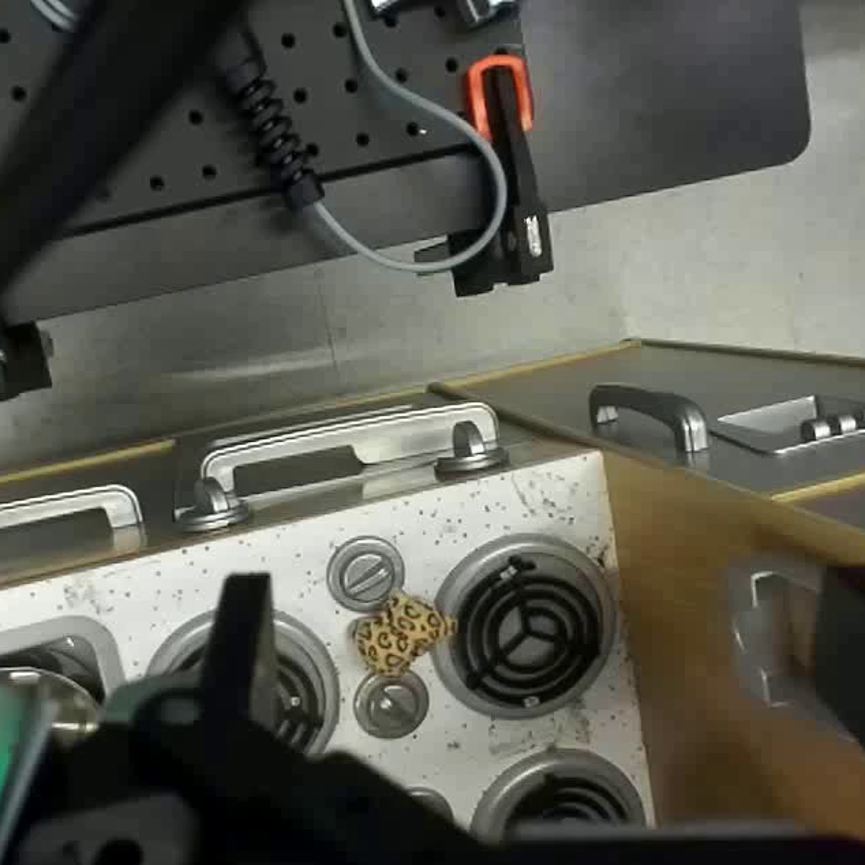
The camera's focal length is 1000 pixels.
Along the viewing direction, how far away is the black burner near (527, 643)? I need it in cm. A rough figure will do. 69 cm.
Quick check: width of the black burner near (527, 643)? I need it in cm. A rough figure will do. 10 cm.
